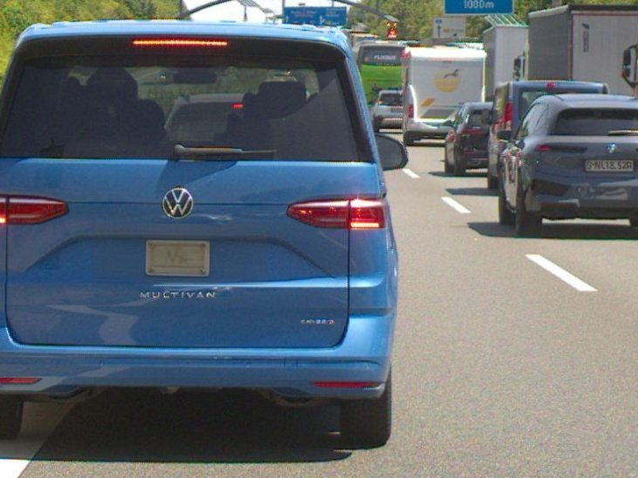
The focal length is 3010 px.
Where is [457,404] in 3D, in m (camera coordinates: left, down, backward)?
(-0.71, 0.85, -15.49)

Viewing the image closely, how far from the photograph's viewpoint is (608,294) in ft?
81.6

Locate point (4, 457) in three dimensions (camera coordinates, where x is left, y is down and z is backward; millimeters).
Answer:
(1345, 929, -12890)

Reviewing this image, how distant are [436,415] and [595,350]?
13.3 feet

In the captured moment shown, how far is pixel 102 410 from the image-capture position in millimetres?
13241

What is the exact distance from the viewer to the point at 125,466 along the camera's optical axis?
12730 millimetres

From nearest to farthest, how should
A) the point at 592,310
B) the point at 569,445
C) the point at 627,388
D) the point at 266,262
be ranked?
1. the point at 266,262
2. the point at 569,445
3. the point at 627,388
4. the point at 592,310

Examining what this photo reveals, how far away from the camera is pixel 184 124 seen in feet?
42.6

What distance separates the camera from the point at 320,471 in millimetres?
12568

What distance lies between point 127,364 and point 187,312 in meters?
0.33

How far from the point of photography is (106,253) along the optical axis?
12.6 m

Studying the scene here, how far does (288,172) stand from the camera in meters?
12.6

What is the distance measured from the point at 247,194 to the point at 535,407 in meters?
3.39

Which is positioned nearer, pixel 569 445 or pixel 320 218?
pixel 320 218

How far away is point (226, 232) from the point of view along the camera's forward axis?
495 inches

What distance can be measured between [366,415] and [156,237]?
1430mm

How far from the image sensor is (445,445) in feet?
44.7

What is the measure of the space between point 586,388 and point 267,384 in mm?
4399

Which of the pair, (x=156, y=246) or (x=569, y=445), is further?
(x=569, y=445)

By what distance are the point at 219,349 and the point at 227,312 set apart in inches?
6.2

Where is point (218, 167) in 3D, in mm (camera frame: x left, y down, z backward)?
(417, -295, -12497)

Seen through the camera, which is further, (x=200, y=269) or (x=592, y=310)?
(x=592, y=310)

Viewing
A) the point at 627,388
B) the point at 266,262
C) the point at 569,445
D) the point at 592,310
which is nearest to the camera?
the point at 266,262
